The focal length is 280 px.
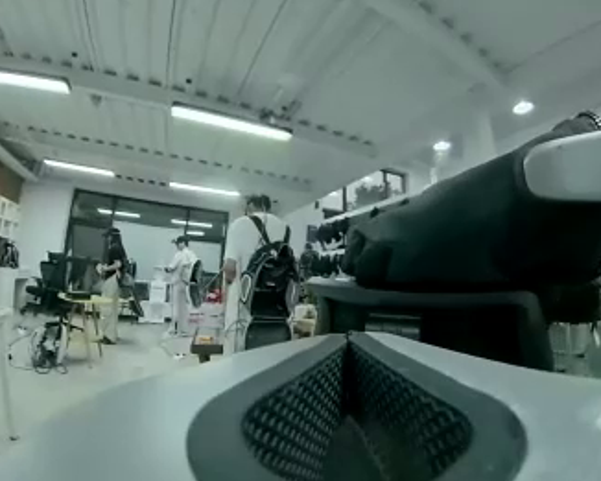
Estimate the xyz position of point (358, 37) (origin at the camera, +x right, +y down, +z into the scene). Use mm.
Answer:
(410, -1574, 1778)

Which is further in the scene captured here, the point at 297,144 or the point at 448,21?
the point at 297,144

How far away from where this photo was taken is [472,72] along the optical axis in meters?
1.730

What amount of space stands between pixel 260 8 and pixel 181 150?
304.1cm

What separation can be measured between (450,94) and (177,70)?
9.131 feet

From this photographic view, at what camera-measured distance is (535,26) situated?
1257mm

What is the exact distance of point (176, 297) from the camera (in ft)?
16.441

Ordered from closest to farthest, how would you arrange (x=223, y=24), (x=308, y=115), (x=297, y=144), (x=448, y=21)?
(x=448, y=21) < (x=223, y=24) < (x=308, y=115) < (x=297, y=144)

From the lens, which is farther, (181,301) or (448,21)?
(181,301)

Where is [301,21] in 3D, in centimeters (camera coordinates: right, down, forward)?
(-4.9, -160.9, 168.5)

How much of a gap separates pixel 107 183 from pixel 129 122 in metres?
2.078

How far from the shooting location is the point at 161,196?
16.786 ft

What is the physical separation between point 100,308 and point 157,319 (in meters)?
2.173

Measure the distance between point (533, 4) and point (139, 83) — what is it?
3.604 meters

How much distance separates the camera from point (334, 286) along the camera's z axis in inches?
13.92

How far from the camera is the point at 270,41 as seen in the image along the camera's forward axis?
1921 mm

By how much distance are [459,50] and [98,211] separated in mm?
6133

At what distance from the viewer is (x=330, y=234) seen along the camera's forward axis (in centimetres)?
358.8

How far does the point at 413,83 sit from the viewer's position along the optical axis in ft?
7.426

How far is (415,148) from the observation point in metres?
3.017

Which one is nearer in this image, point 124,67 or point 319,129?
point 124,67

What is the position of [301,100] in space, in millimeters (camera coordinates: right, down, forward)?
(-25, -1490, 2747)

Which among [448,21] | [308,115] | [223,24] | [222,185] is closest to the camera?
[448,21]
